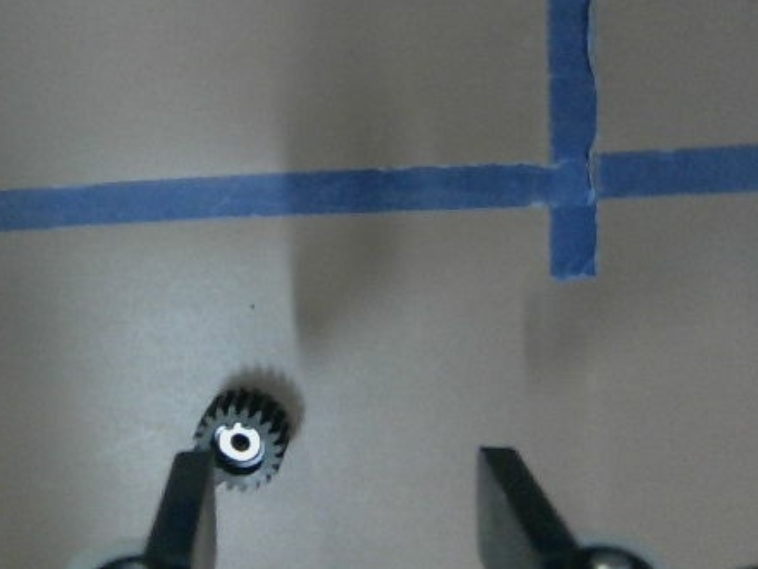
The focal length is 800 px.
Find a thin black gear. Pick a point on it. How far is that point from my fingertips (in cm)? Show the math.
Where the fingertips would meet: pixel (344, 492), depth: about 16.0 cm
Thin black gear: pixel (253, 409), depth: about 19.1 cm
Forward = object depth - fingertip depth = 19.1 - 16.0 = 3.1 cm
Right of the fingertips: about -1.9 cm
Down from the fingertips: about -0.8 cm
Total distance = sqrt(forward^2 + right^2 + down^2) = sqrt(3.1^2 + (-1.9)^2 + (-0.8)^2) = 3.7 cm
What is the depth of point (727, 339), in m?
0.175
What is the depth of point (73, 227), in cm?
19.4
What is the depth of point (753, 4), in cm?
16.2
